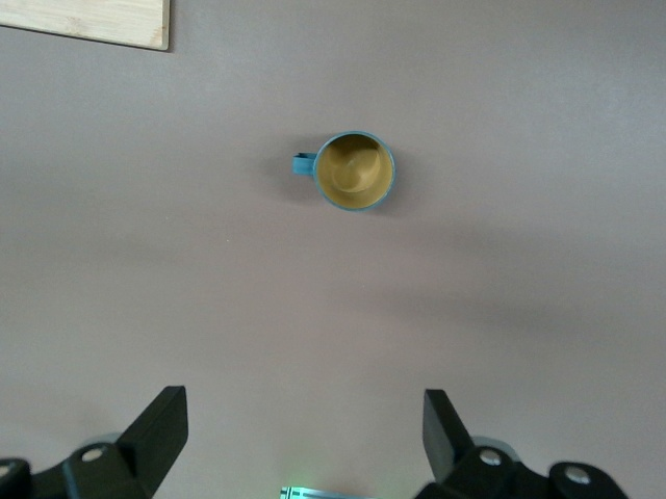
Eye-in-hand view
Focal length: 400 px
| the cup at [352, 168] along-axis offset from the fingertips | 357 mm |
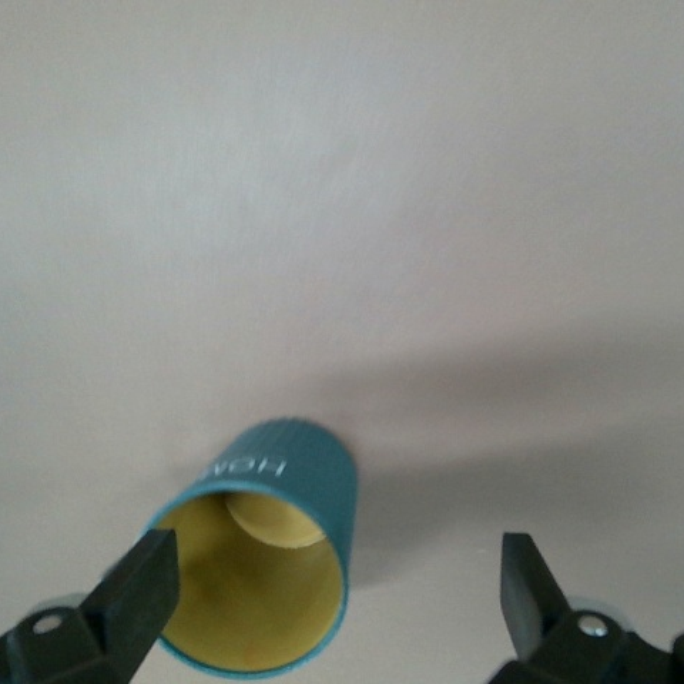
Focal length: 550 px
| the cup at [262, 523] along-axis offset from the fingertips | 125 mm |
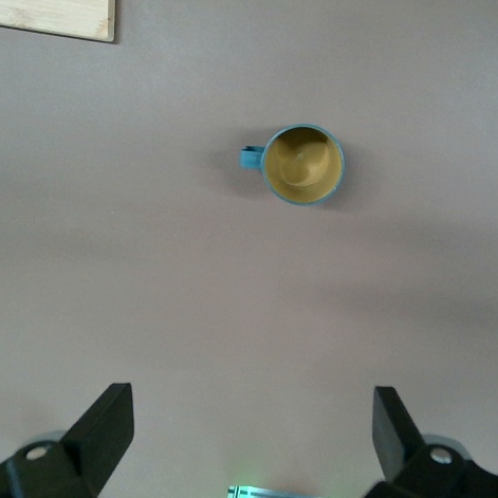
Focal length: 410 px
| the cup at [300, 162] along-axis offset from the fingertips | 357 mm |
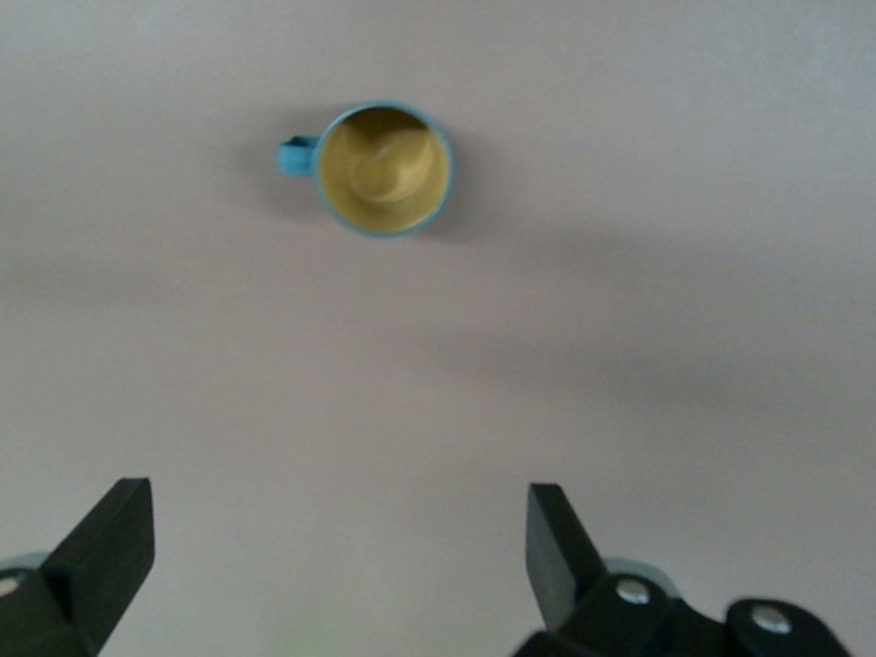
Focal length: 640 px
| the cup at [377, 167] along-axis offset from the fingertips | 324 mm |
